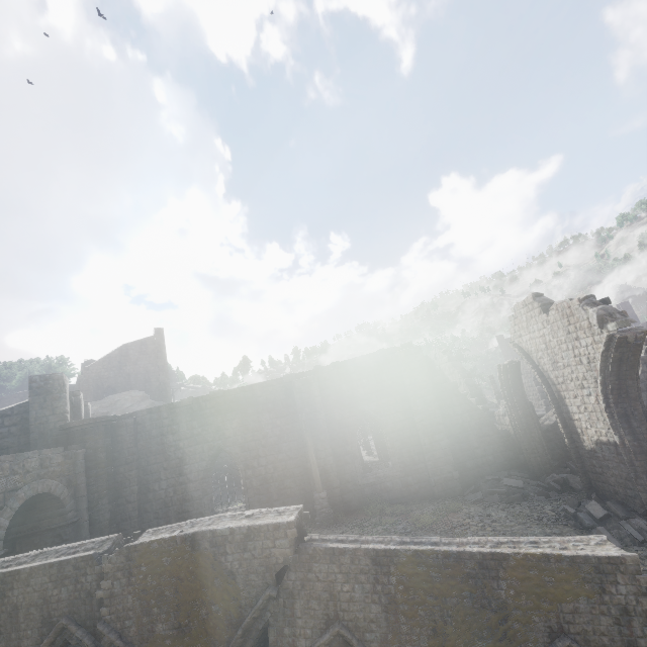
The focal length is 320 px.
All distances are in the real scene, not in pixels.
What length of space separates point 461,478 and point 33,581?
15.5 m

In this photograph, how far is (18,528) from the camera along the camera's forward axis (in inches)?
520

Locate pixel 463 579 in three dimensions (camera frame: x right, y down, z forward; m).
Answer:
(2.63, 4.82, 6.09)

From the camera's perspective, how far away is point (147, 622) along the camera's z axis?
6.79 metres

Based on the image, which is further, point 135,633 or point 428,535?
point 428,535

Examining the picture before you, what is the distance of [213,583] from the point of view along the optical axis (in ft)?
21.8

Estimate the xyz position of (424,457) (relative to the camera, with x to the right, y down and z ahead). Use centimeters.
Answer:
(484, 644, 1555)

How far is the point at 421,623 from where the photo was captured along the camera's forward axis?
6.04 metres

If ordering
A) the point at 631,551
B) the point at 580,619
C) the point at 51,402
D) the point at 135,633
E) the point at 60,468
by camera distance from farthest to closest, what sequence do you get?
the point at 51,402 > the point at 60,468 > the point at 631,551 > the point at 135,633 > the point at 580,619

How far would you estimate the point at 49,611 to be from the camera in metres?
7.42

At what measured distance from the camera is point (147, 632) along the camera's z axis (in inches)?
266

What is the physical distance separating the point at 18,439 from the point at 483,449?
71.4ft

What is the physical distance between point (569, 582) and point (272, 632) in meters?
5.63

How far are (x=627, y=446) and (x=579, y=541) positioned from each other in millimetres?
4618

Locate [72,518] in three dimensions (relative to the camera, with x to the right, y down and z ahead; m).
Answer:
(-10.50, 8.13, 13.52)

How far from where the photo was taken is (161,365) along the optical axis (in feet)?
160

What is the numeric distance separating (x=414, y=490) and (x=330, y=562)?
34.0 ft

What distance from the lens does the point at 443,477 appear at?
49.8ft

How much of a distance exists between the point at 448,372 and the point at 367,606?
18909 mm

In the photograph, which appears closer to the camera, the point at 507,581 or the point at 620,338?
the point at 507,581

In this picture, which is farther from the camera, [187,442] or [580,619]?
[187,442]

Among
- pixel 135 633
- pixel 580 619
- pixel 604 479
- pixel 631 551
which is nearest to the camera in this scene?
pixel 580 619

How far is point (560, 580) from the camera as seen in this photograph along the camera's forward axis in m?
5.89
